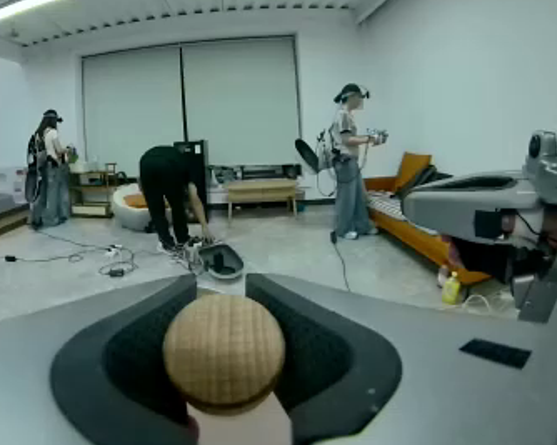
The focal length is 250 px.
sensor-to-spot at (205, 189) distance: 3.17 metres
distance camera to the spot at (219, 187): 3.79 metres
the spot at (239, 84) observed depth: 3.47 metres
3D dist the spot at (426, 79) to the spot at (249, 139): 2.57 metres
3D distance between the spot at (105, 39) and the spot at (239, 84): 2.33 metres
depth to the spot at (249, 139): 3.79 metres
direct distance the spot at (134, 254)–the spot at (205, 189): 1.25 metres
